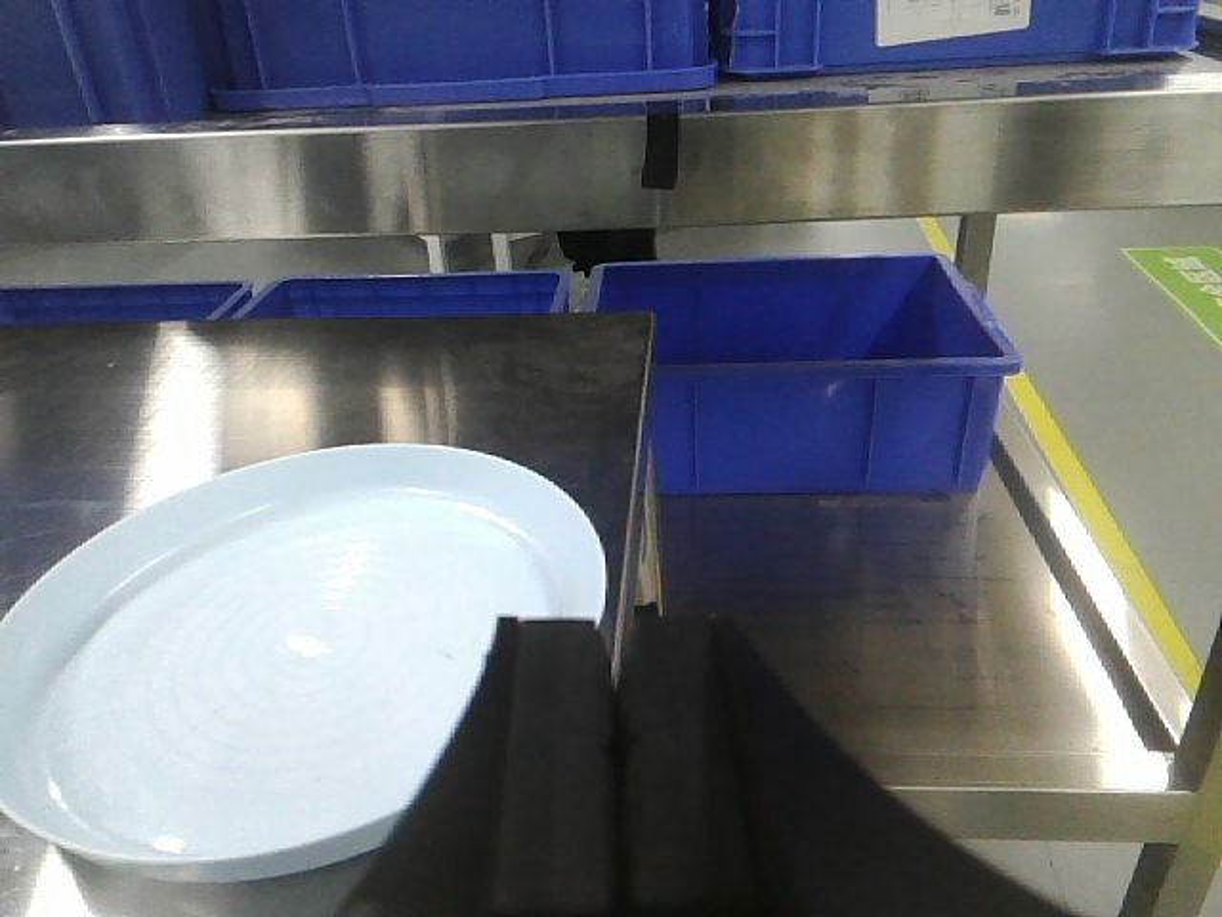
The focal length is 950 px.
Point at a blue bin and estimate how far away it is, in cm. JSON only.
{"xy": [302, 52], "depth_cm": 65.9}
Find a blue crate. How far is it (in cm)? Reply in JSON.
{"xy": [816, 373], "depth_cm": 103.9}
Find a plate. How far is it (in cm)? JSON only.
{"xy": [239, 677], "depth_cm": 29.6}
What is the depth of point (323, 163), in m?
0.511
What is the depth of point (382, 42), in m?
0.655
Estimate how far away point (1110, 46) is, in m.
0.655
